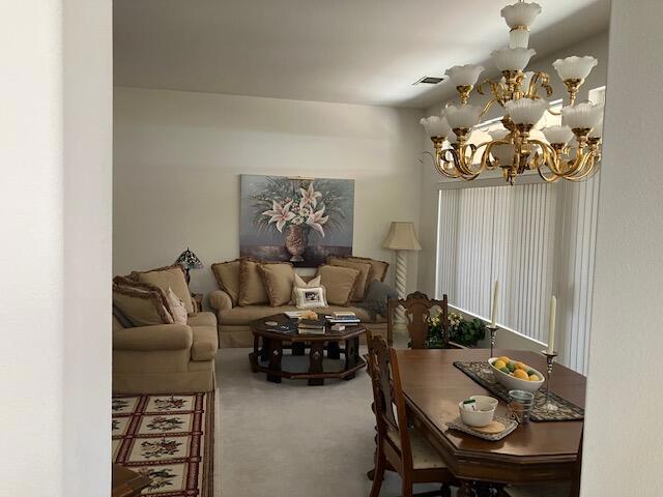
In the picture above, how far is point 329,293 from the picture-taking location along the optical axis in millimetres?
6641

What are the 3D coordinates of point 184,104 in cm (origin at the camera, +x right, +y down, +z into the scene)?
(-175, -173, 659)

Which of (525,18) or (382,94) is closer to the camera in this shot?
(525,18)

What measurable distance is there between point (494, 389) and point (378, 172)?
4.92 m

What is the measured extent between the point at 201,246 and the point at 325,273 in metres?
1.56

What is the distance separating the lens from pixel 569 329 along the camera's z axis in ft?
14.7

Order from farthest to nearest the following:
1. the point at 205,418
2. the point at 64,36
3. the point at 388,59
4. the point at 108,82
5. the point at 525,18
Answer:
the point at 388,59 > the point at 205,418 > the point at 525,18 > the point at 108,82 > the point at 64,36

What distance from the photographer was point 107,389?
1178 mm

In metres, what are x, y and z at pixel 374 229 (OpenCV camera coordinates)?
(0.57, -0.25, 7.31)

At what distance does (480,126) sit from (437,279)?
2012 millimetres

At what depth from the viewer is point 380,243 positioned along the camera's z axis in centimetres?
734

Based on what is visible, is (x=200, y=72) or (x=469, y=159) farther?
(x=200, y=72)

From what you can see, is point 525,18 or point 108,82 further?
point 525,18

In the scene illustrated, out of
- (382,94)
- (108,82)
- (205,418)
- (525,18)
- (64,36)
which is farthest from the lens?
(382,94)

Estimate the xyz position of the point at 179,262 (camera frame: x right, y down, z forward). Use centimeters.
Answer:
(-174, 16, 630)

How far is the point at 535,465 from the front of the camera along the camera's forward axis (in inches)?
78.7

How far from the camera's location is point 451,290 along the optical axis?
6.71 m

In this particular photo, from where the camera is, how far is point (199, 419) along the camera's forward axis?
4020 mm

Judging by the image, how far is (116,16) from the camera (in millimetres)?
3955

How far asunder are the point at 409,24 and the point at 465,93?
137cm

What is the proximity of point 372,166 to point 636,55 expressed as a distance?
6.33 metres

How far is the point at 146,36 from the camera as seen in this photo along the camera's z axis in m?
4.45

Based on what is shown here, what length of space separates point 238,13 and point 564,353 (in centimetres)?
364
